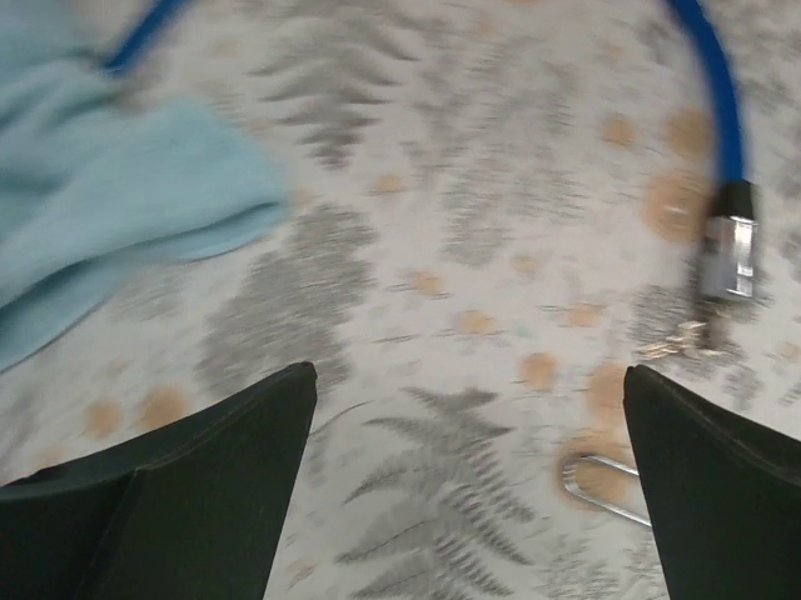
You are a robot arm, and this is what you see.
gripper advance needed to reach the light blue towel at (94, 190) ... 14.5 cm
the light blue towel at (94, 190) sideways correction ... Left 20.0 cm
